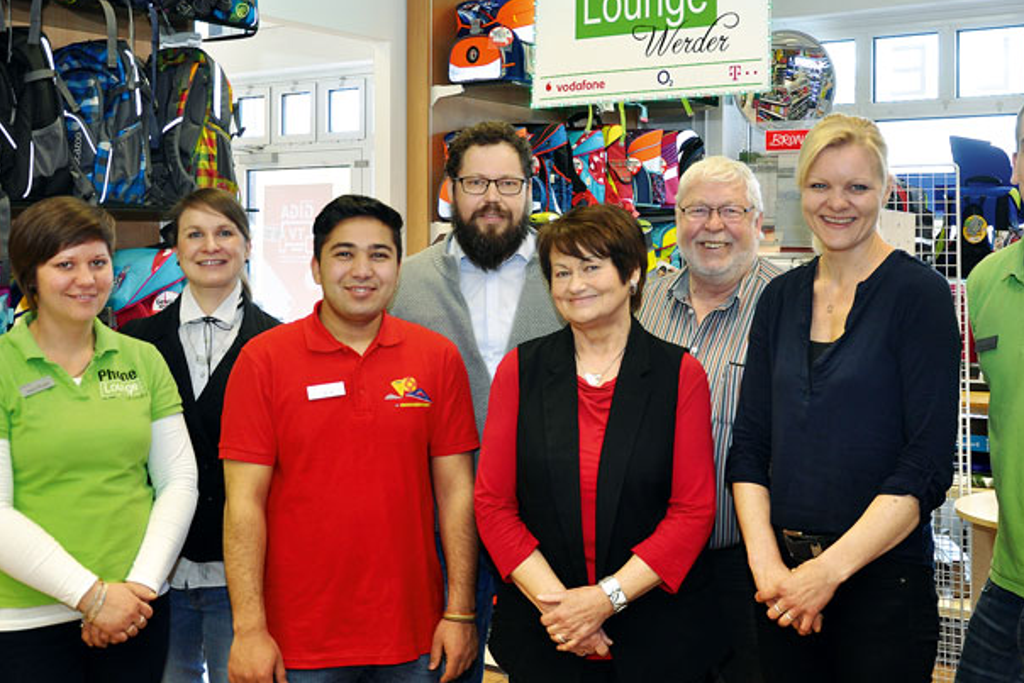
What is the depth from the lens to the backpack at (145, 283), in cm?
336.9
